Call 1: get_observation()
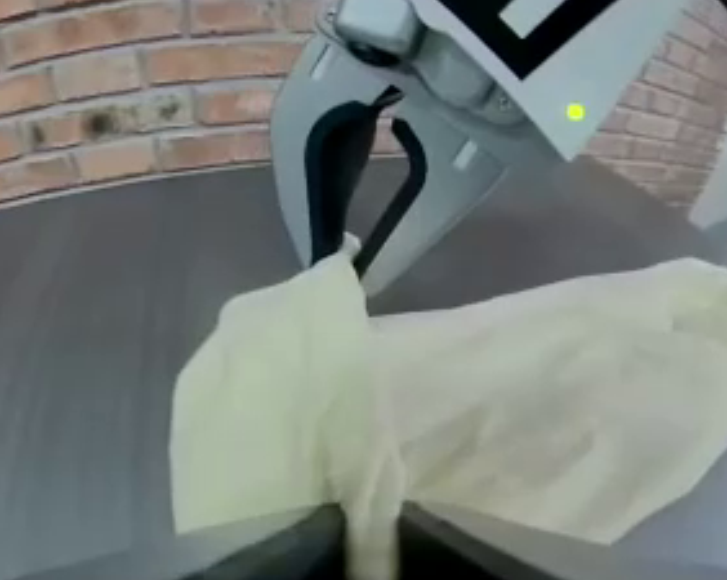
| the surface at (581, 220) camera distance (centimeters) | 50.0 |
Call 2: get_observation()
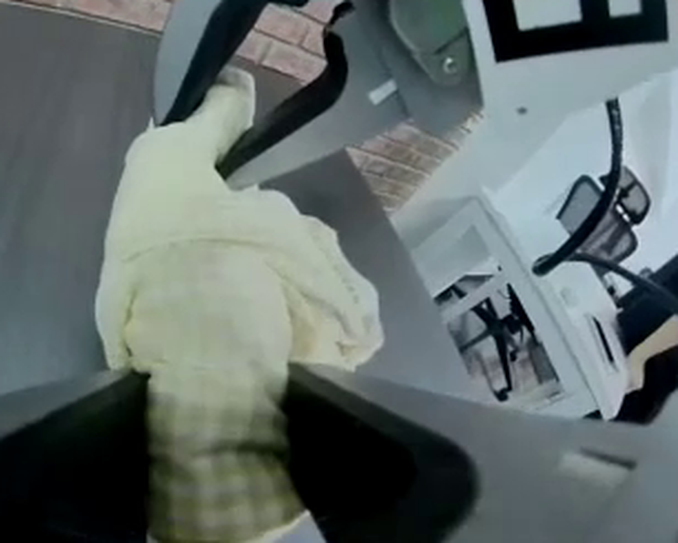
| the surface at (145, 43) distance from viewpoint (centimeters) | 36.8 |
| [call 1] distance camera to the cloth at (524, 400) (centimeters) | 24.9 |
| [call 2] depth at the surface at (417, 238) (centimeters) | 117.0 |
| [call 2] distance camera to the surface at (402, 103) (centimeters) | 12.6 |
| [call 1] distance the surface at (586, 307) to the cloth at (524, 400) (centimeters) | 14.5 |
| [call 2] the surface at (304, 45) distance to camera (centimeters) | 55.7 |
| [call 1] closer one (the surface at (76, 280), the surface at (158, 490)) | surface at (158, 490) |
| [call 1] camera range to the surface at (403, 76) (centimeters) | 13.6 |
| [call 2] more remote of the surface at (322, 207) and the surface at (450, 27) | surface at (322, 207) |
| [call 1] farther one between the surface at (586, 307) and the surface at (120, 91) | surface at (120, 91) |
